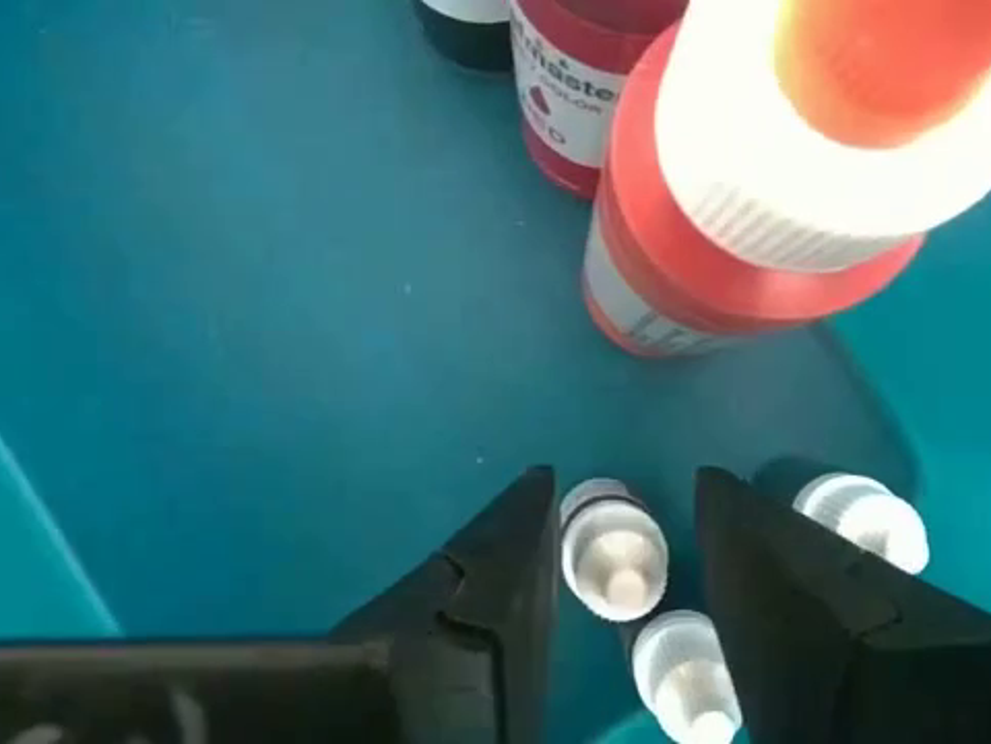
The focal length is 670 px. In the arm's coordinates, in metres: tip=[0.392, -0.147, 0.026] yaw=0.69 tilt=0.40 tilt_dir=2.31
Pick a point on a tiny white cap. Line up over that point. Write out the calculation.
Tiny white cap: pixel (616, 556)
Spot straight below the gripper: (615, 470)
Gap right in the image ≈ -0.002 m
Gap up in the image ≈ -0.012 m
Image right, in the arm's axes = (cos(yaw), sin(yaw)) = (cos(0.69), sin(0.69)) = (0.771, 0.637)
Image up, in the arm's axes = (-sin(yaw), cos(yaw)) = (-0.637, 0.771)
Move = gap right × image right + gap up × image up = -0.002 × (0.771, 0.637) + (-0.012) × (-0.637, 0.771) = (0.006, -0.011) m
Goal = tip + move = (0.392, -0.147) + (0.006, -0.011) = (0.398, -0.158) m
Distance to move = √(0.006² + (-0.011)²) = 0.013 m
Lined up before the move (within 0.02 m)? 0.013 < 0.02, so yes
